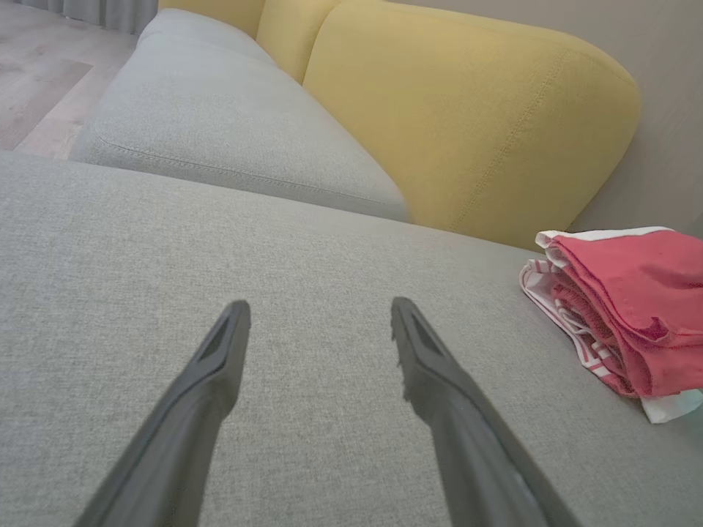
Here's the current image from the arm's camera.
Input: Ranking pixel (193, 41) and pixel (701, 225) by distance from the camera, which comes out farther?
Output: pixel (193, 41)
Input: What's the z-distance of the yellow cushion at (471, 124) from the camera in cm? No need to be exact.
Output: 65
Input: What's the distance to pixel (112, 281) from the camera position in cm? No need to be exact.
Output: 19
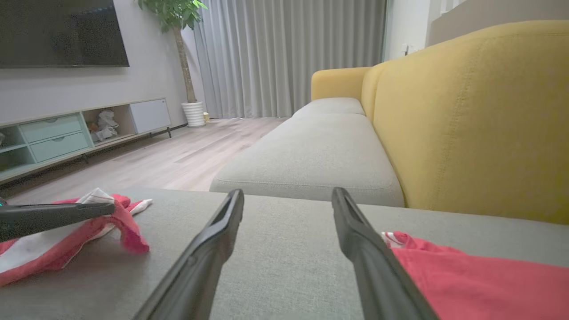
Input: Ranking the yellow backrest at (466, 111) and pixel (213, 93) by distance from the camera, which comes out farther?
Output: pixel (213, 93)
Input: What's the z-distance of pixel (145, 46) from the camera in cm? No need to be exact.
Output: 275
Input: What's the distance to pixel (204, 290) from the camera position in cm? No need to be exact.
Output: 7
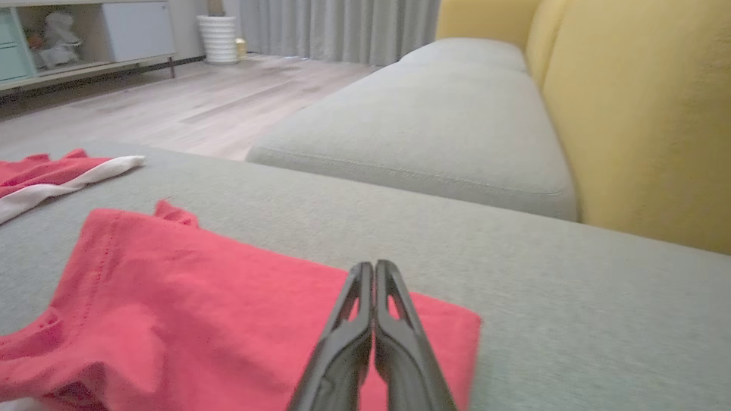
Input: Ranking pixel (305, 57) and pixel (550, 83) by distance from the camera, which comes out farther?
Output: pixel (305, 57)
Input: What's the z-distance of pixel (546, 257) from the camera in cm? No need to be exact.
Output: 30
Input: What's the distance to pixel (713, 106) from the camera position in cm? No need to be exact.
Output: 38
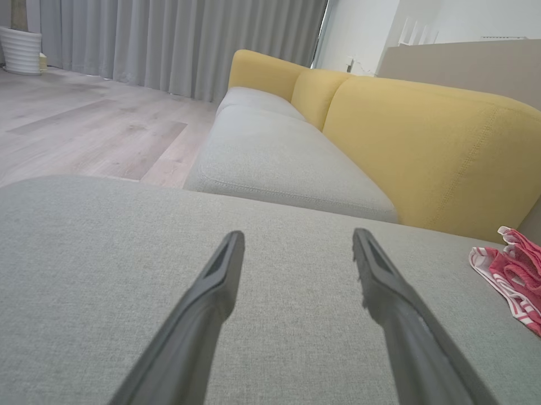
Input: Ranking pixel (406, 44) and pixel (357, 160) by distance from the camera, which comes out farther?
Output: pixel (406, 44)
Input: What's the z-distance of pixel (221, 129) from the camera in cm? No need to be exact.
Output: 100
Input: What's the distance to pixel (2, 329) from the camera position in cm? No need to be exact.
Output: 20
